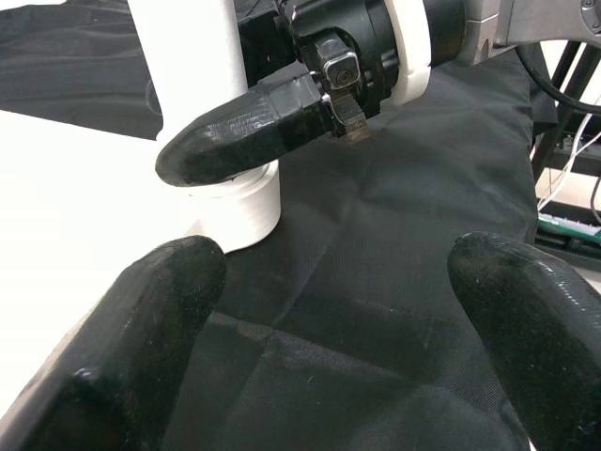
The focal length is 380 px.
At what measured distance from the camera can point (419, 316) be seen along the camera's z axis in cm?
15.5

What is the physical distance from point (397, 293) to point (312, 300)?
3.7 centimetres

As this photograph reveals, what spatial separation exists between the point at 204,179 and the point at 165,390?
74mm

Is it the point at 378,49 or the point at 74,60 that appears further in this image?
the point at 74,60

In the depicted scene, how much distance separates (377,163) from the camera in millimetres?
226

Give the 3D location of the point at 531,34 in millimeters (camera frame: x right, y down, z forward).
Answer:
(81, -68, 133)

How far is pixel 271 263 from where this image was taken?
0.584 feet

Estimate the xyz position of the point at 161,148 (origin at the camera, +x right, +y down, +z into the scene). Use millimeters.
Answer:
(-49, -26, 131)

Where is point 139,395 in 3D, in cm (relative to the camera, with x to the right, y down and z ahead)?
(-2.5, 2.6, 5.8)

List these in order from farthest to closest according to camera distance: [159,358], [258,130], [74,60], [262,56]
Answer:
[74,60], [262,56], [258,130], [159,358]

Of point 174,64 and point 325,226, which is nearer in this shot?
point 174,64

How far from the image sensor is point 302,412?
131 millimetres

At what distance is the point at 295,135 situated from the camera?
120 mm

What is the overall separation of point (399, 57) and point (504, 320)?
0.093m

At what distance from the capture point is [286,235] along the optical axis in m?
0.190

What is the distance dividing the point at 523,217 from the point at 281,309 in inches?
5.18

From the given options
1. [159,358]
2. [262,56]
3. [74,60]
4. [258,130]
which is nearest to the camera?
[159,358]

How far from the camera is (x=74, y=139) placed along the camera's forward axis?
23.0 cm

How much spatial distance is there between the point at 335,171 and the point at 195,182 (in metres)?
0.111

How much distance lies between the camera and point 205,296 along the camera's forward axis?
8.8 cm

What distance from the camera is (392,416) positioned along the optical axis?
0.129m

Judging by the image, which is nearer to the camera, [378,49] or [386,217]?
[378,49]

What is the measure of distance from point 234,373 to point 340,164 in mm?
132
